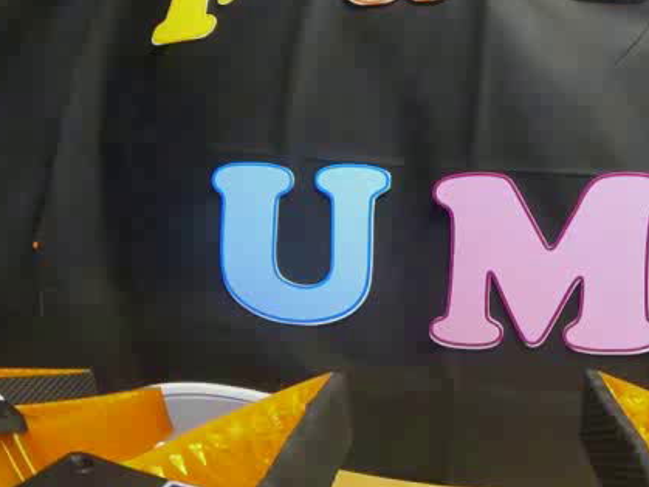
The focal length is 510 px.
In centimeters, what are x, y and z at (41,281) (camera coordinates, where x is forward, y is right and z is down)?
(95.5, -63.1, 11.9)

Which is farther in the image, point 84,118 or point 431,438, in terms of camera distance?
point 84,118

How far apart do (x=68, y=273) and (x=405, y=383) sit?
72.6 cm

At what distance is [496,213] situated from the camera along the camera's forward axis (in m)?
0.644

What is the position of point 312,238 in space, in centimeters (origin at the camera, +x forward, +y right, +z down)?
(76.2, -1.9, -0.9)

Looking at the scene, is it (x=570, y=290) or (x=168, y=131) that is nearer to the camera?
(x=570, y=290)

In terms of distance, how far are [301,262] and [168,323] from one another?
1.021 ft

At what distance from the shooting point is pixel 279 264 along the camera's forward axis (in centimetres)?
78.5

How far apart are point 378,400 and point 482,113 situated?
1.671 ft

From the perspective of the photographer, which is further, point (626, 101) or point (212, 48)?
point (212, 48)

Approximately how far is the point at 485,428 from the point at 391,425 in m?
0.143

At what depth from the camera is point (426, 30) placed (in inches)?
27.25

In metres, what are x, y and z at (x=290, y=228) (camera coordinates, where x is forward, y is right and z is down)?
(0.776, -0.054, -0.025)

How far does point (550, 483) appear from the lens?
620 millimetres

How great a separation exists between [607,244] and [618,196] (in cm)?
7.6

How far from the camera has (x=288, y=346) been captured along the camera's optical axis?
78.0 centimetres

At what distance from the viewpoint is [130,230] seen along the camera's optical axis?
91.4cm

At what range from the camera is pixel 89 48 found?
0.963m

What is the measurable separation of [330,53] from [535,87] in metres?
0.340

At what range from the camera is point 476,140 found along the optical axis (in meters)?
0.658

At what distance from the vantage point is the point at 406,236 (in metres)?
0.703
